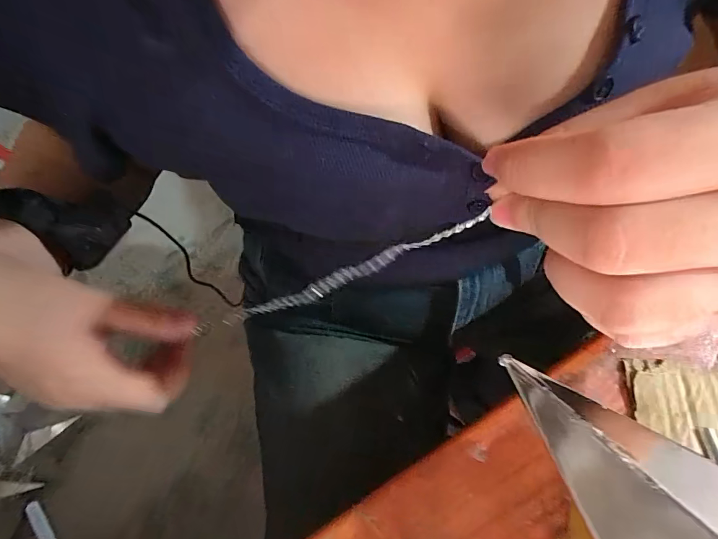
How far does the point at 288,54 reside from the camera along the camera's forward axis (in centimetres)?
18.8

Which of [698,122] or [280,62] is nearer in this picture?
[698,122]

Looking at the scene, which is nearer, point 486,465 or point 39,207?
point 486,465

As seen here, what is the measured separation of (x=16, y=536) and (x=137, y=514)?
0.238 m

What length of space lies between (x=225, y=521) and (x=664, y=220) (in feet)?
3.378

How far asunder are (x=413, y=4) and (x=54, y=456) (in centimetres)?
105.4

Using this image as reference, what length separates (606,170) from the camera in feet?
0.321

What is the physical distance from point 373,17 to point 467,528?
0.915ft

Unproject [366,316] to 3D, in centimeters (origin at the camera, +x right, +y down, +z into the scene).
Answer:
(0.7, 4.5, 37.3)

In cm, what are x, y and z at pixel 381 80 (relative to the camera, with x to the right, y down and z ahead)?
(1.1, -9.5, 19.7)

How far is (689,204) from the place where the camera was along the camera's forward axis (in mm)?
100

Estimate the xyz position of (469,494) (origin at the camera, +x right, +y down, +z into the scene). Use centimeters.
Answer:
(6.5, 13.3, 23.2)

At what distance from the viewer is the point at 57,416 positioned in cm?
85.9

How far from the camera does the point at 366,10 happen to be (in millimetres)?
188

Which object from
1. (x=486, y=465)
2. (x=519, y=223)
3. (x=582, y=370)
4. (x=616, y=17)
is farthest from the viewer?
(x=582, y=370)

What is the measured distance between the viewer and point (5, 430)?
0.764 metres

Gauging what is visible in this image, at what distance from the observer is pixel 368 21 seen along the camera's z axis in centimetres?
19.0

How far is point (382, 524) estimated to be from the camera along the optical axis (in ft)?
0.740

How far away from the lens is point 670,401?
24.9 centimetres

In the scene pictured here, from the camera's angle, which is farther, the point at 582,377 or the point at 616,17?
the point at 582,377

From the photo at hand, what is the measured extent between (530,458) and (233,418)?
879 millimetres

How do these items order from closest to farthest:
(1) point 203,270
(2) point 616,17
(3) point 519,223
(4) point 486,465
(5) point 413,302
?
(3) point 519,223
(2) point 616,17
(4) point 486,465
(5) point 413,302
(1) point 203,270

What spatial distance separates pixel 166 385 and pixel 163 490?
0.959 meters
